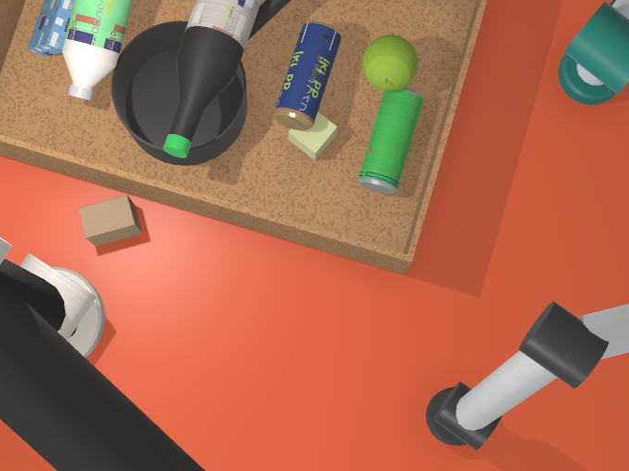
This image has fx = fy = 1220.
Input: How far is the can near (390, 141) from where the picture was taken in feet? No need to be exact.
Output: roughly 5 ft
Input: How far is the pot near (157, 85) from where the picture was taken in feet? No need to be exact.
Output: roughly 5 ft
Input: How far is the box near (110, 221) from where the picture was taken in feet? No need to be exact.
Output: roughly 5 ft
